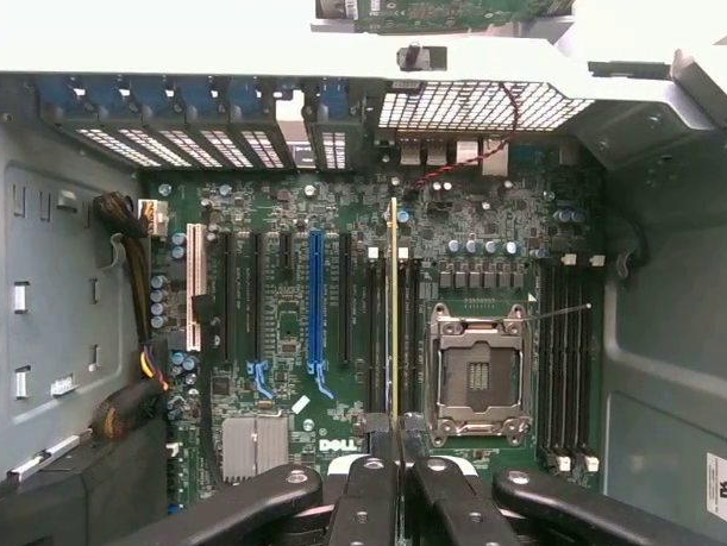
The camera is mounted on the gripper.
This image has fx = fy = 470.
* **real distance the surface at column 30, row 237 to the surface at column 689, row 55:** 298 millimetres
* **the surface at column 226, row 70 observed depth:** 179 millimetres
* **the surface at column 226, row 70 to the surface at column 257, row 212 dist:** 156 millimetres
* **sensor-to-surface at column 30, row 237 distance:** 213 millimetres
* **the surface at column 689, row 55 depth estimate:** 193 millimetres
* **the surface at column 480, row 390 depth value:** 331 millimetres
